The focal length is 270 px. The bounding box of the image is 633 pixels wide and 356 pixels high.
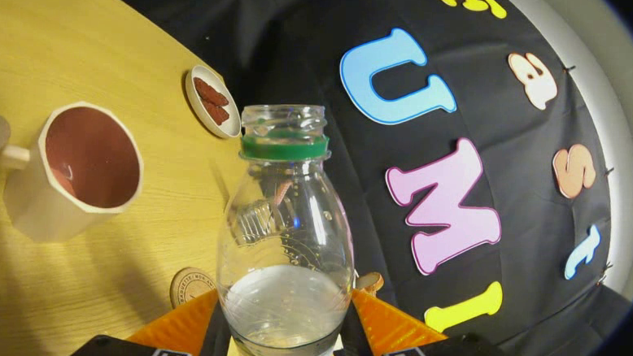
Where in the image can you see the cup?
(81, 174)

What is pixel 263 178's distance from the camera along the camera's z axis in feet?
0.296

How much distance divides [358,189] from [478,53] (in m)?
0.685

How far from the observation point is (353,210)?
0.695m

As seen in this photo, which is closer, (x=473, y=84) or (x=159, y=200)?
(x=159, y=200)

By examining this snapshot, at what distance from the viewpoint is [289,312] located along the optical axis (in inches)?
3.59

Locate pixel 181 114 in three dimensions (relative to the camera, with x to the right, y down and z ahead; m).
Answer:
(-0.273, -0.152, 0.480)

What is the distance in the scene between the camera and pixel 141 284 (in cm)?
22.5

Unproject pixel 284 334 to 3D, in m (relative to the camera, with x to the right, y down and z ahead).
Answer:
(-0.011, 0.075, 0.092)

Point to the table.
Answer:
(28, 39)

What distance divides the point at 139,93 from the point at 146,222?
10.43 inches

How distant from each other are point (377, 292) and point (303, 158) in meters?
0.722

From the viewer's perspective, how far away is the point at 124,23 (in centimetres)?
35.0

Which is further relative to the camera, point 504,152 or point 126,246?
point 504,152

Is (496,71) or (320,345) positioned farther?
(496,71)

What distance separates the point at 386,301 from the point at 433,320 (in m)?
0.189

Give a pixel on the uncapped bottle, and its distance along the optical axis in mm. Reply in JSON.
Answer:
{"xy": [285, 243], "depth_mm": 89}

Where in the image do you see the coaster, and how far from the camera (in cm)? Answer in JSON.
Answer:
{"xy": [190, 285], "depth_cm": 30.1}

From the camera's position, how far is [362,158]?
2.293 ft

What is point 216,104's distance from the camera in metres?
0.600

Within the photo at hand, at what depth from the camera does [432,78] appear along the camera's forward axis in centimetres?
69.1
